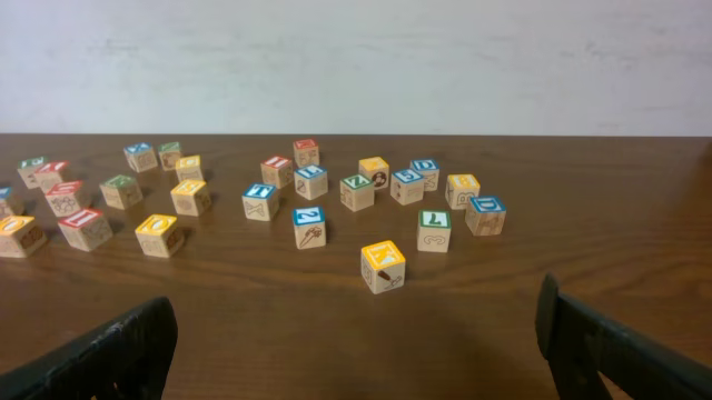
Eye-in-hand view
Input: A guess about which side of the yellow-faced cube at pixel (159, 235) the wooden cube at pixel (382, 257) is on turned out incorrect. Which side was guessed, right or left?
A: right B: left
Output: B: left
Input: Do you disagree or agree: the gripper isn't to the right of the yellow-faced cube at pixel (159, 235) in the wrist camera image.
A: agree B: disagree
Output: B: disagree
